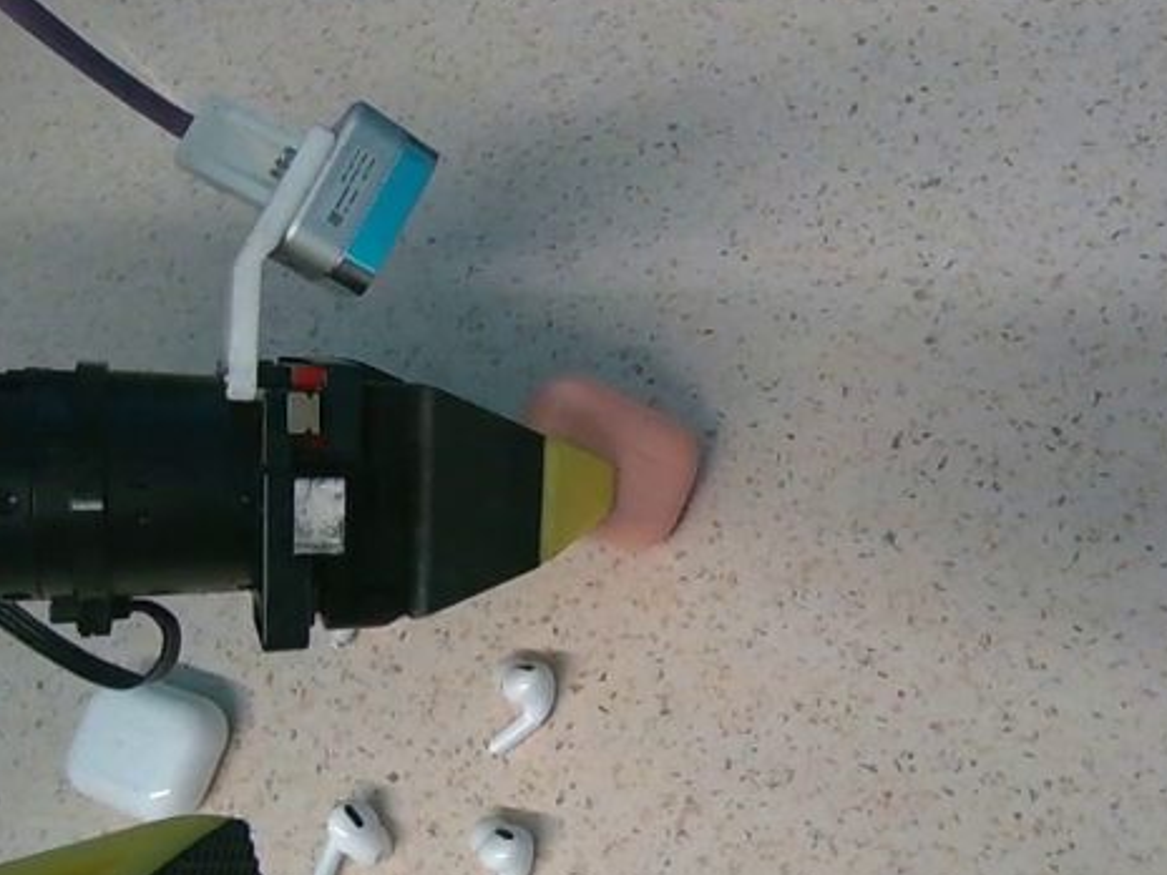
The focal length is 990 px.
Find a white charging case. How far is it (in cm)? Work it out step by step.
Location: (149, 745)
Edge pixels: (120, 811), (173, 686)
Span in the image = sqrt((173 - 120)^2 + (811 - 686)^2) = 136 px
Real span: about 4.4 cm
Distance = focal length * real span / span in the image = 990 * 4.4 / 136 = 32.0 cm
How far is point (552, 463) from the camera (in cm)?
26.3
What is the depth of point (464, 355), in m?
0.379
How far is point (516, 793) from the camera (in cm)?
31.0
